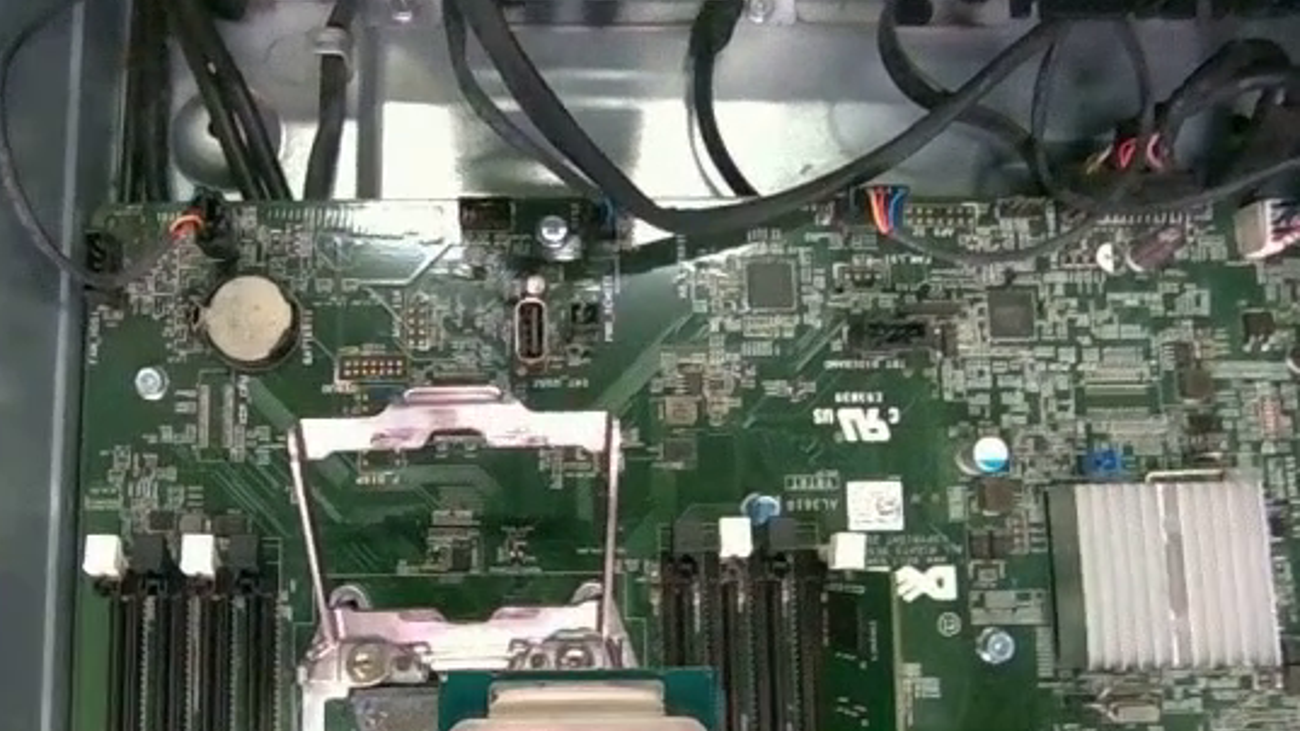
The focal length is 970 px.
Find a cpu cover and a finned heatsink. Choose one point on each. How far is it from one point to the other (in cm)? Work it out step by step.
Cpu cover: pixel (507, 427), depth ≈ 22.3 cm
Finned heatsink: pixel (1168, 577), depth ≈ 21.2 cm
Difference in the image plane ≈ 15.1 cm
Depth difference = 22.3 − 21.2 = 1.1 cm
Distance = √(difference in the image plane² + depth difference²) = √(15.1² + 1.1²) = 15.1 cm
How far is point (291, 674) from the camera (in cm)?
21.6
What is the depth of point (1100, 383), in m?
0.228
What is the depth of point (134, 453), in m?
0.223
